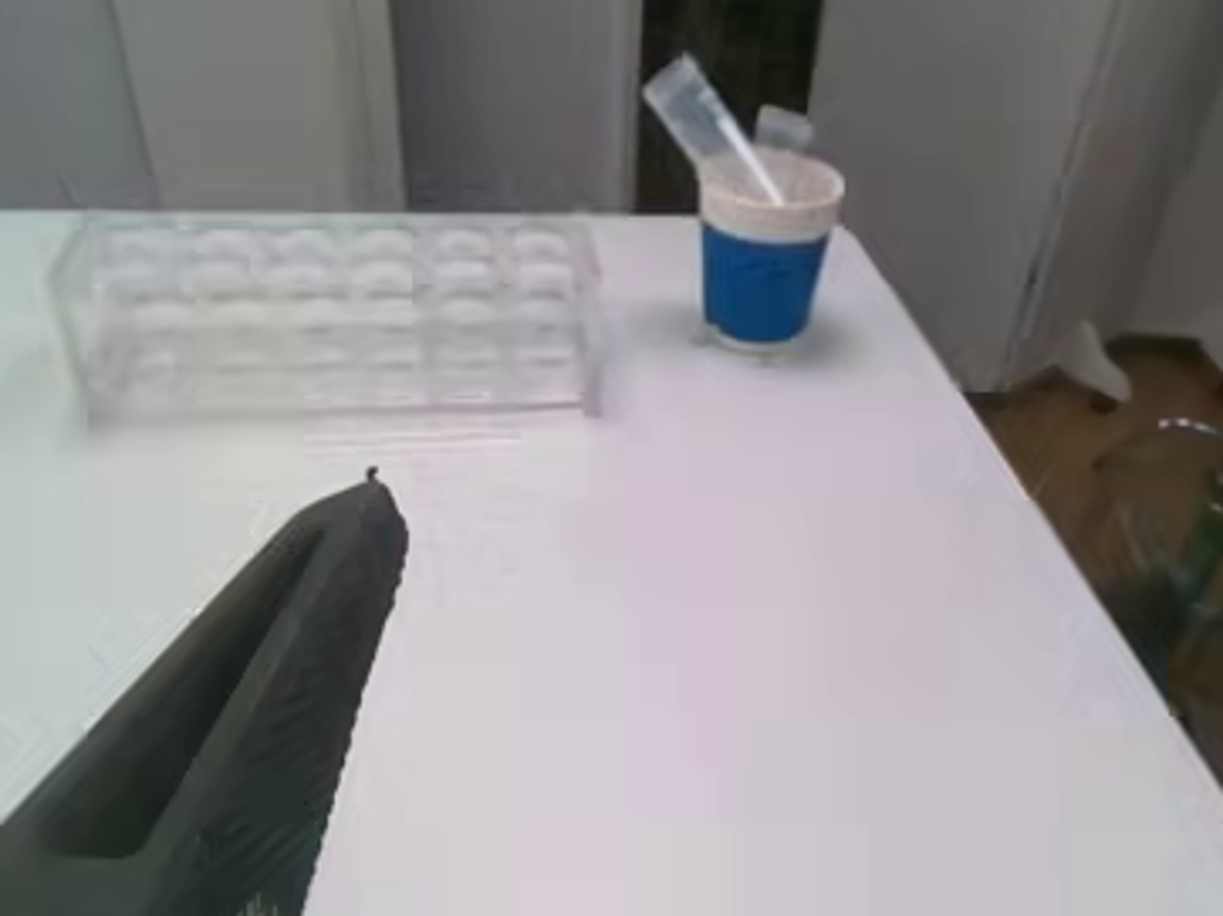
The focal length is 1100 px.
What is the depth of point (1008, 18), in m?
1.51
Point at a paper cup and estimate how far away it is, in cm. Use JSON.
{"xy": [761, 241], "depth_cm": 56.2}
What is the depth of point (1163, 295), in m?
2.08
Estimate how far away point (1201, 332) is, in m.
2.11
